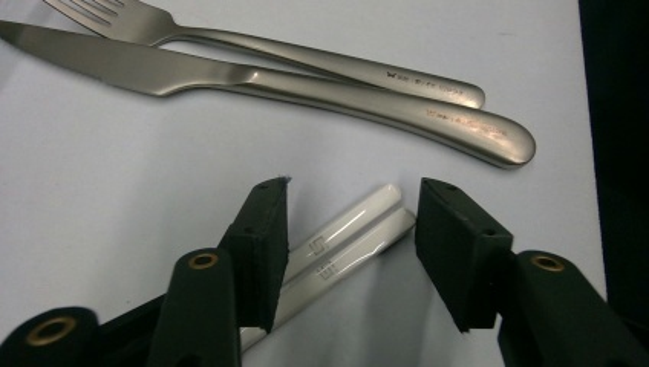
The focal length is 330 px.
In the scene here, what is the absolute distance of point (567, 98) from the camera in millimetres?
129

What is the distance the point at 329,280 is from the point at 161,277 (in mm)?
55

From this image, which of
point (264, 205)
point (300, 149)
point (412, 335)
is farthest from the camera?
point (300, 149)

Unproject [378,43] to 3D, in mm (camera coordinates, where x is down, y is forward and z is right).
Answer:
(-60, 141, 23)

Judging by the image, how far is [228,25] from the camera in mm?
147

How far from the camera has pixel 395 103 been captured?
0.407 feet

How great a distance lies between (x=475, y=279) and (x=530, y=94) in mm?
97

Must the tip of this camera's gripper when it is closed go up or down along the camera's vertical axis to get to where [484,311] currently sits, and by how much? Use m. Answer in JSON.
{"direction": "down", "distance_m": 0.020}

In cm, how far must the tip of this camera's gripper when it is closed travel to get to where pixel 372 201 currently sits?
0.8

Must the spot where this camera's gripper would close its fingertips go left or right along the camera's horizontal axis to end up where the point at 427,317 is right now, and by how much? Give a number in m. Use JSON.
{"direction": "right", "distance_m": 0.022}

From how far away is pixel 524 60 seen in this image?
0.448ft

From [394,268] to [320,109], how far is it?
0.07 meters

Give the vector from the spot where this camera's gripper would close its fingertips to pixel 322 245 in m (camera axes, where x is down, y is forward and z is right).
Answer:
(0.013, -0.003, -0.010)

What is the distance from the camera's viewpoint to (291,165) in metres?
0.12

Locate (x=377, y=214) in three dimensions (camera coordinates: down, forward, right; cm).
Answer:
(1.1, 11.4, 1.8)

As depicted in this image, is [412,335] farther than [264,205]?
Yes

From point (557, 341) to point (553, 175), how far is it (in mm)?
88

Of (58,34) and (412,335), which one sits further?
(58,34)

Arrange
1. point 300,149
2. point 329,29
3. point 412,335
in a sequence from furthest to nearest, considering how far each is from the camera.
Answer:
point 329,29 > point 300,149 > point 412,335

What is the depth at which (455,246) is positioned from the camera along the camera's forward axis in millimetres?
74

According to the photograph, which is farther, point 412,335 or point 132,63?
point 132,63

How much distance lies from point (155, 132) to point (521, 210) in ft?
0.45

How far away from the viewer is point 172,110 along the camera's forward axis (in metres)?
0.13

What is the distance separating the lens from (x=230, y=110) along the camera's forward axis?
0.13 m

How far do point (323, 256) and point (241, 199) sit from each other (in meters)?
0.04

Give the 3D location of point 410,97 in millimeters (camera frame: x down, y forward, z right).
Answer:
(-33, 126, 33)

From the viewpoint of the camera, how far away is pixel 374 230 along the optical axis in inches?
4.42
